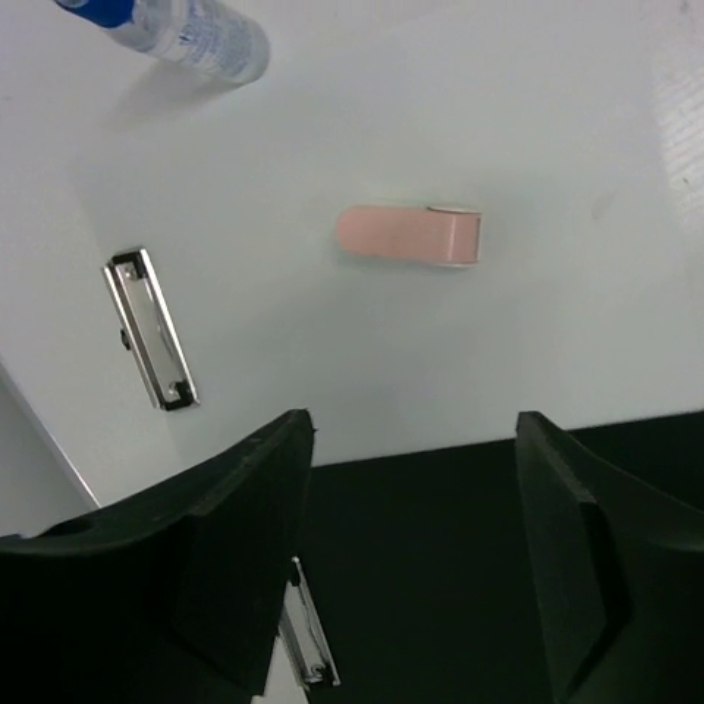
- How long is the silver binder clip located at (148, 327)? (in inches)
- 3.7 in
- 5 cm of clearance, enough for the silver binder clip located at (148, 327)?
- yes
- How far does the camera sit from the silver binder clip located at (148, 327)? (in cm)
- 33.6 cm
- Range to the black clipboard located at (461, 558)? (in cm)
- 33.1 cm
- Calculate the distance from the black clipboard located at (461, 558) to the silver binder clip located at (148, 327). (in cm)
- 22.7 cm
